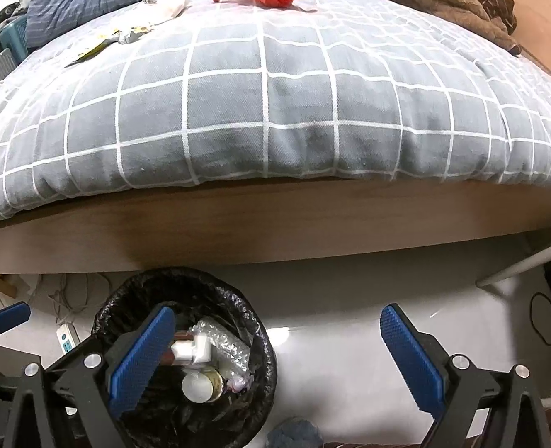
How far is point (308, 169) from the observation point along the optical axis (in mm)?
169

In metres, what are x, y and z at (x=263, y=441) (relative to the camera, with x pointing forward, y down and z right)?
(0.398, 0.461, -0.029)

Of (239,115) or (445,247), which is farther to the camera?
(445,247)

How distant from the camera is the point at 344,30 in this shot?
181 mm

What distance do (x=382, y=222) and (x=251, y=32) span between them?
0.787ft

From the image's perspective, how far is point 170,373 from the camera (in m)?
0.417

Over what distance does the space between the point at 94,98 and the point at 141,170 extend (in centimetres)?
7.1

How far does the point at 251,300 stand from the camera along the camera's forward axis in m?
0.564

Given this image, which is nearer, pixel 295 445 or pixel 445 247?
pixel 295 445

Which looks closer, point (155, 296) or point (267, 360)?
point (267, 360)

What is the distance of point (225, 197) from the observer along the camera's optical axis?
0.217m

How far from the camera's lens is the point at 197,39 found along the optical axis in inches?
5.79

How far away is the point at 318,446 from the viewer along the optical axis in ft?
1.172

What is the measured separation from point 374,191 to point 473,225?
24.0 cm

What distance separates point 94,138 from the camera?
0.445 feet

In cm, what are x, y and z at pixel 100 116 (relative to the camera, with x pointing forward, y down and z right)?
(13.3, -7.5, -11.9)

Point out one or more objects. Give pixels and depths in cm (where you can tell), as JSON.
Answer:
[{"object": "power strip", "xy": [66, 335]}, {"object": "wooden side board", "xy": [273, 232], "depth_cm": 28.1}, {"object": "round white lid", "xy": [197, 386], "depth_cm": 39.4}, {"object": "grey checked cover", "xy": [273, 104], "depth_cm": 14.4}, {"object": "black bag", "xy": [248, 414], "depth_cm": 26.4}]

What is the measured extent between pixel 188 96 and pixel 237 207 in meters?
0.118
